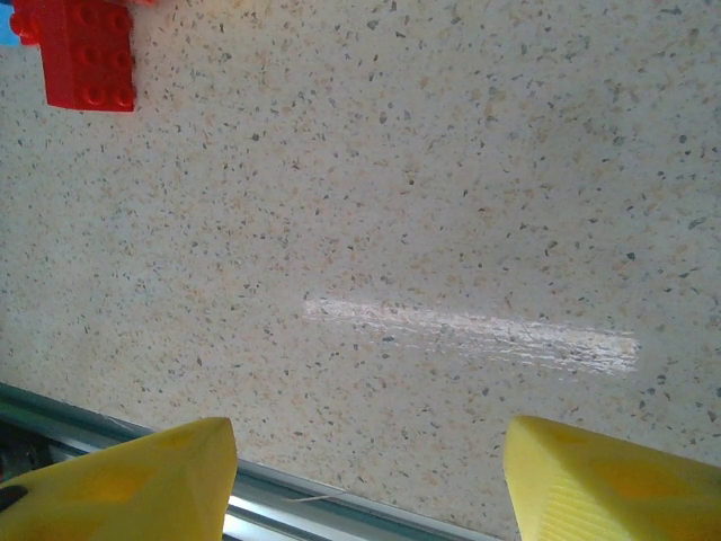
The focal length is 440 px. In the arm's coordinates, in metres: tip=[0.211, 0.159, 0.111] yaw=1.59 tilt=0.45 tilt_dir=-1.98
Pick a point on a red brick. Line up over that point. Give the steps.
Red brick: at (85, 51)
Going straight down, the gripper lands at: (466, 295)
Offset right in the image ≈ -0.168 m
Offset up in the image ≈ 0.102 m
Image right, in the arm's axes = (cos(yaw), sin(yaw)) = (cos(1.59), sin(1.59)) = (-0.019, 1.000)
Image up, in the arm's axes = (-sin(yaw), cos(yaw)) = (-1.000, -0.019)
Move = offset right × image right + offset up × image up = -0.168 × (-0.019, 1.000) + 0.102 × (-1.000, -0.019) = (-0.099, -0.170) m
Target = tip + move = (0.211, 0.159) + (-0.099, -0.170) = (0.112, -0.011) m
Distance to move = √((-0.099)² + (-0.170)²) = 0.197 m
Lined up before moving (within 0.02 m)? 0.197 ≥ 0.02, so no
